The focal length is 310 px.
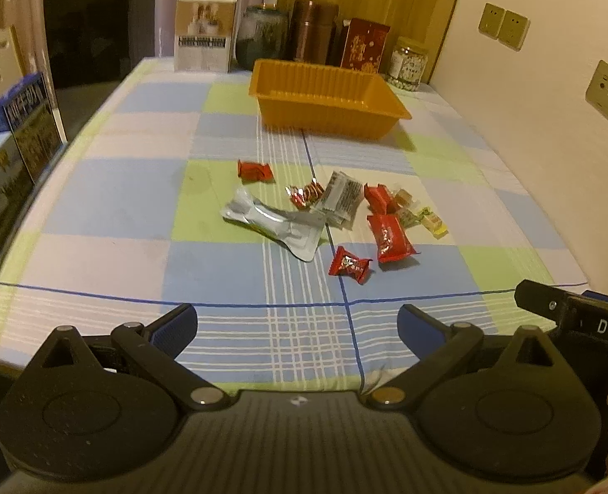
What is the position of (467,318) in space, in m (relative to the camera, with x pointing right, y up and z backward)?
(0.183, -0.081, -0.306)

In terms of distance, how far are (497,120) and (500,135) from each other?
3.9cm

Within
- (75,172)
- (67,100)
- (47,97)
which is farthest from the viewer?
(67,100)

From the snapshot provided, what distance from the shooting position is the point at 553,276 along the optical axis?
37.2 cm

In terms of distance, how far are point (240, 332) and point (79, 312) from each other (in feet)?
0.514

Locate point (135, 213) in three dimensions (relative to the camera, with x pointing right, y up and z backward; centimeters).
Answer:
(-19.5, 3.8, -32.1)

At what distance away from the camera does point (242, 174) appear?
14.96 inches

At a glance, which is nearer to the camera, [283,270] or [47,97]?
[283,270]

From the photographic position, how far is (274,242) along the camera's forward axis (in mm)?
333

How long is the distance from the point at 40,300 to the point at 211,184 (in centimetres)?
25.0

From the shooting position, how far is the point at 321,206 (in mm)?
357

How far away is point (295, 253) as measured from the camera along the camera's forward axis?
0.329 meters

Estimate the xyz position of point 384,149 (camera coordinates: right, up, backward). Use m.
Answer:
(0.140, 0.168, -0.507)

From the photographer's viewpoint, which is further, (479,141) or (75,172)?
(479,141)

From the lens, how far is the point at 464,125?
2.211 ft

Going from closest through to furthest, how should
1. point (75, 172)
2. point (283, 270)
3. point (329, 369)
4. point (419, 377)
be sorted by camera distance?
point (419, 377)
point (329, 369)
point (283, 270)
point (75, 172)

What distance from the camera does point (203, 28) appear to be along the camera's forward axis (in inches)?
20.97

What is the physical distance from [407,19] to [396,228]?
0.731 m

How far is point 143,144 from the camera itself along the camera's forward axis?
0.407m

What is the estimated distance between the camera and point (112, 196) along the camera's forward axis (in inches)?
12.98

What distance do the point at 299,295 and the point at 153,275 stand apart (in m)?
0.144

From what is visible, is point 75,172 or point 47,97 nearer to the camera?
point 75,172

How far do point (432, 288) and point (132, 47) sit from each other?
0.963 m
